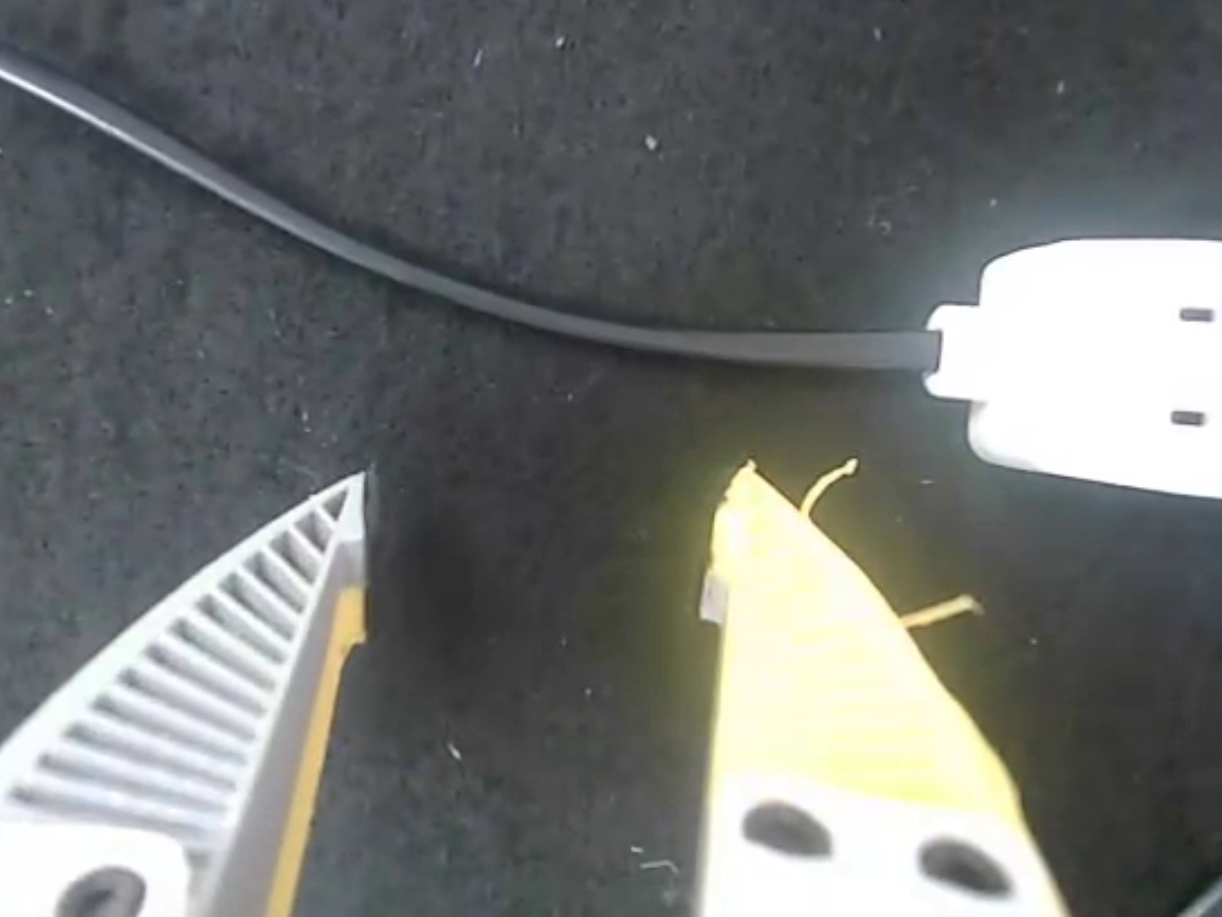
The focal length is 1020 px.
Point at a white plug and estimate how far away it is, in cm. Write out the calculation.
Pixel: (1086, 356)
Edge pixels: (1074, 241), (1074, 475)
Apparent span = 475 − 241 = 234 px
True span ≈ 2.7 cm
Distance from the camera = focal length × true span / apparent span = 1020 × 2.7 / 234 = 11.8 cm
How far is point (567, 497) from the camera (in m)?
0.133
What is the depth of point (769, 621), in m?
0.097
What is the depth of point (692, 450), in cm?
13.3
